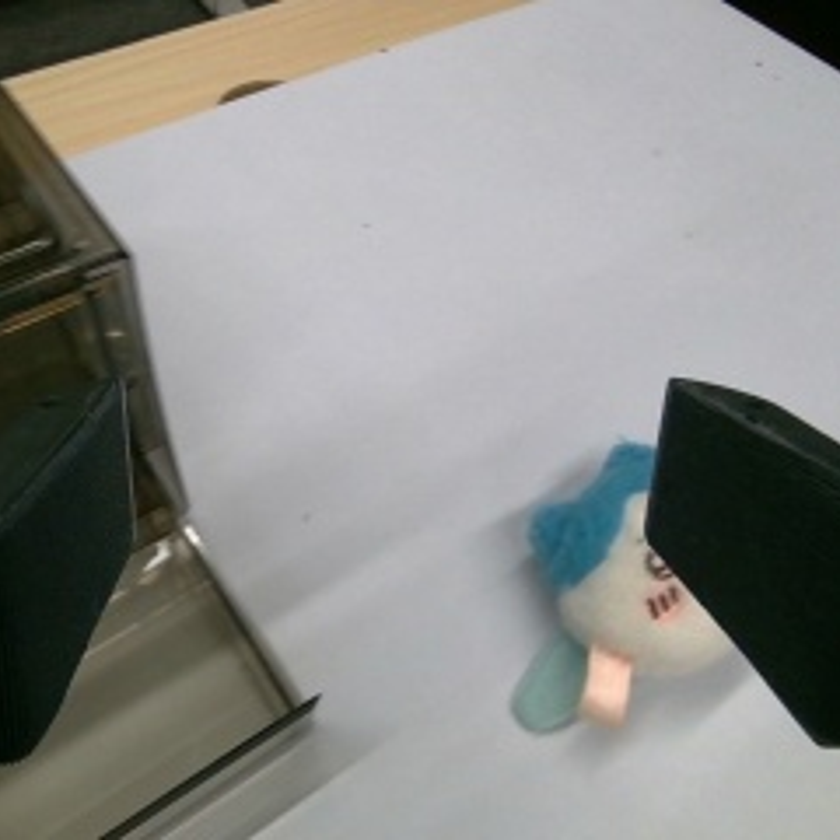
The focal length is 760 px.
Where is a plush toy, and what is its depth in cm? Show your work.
Position in the image: (638, 628)
Endpoints: (554, 505), (629, 697)
Apparent size = sqrt((629 - 554)^2 + (697 - 505)^2) = 206 px
Actual size ≈ 5.1 cm
Depth = focal length * actual size / apparent size = 760 * 5.1 / 206 = 18.8 cm
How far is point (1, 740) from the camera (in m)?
0.073
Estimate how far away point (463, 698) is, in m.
0.199
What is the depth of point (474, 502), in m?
0.231
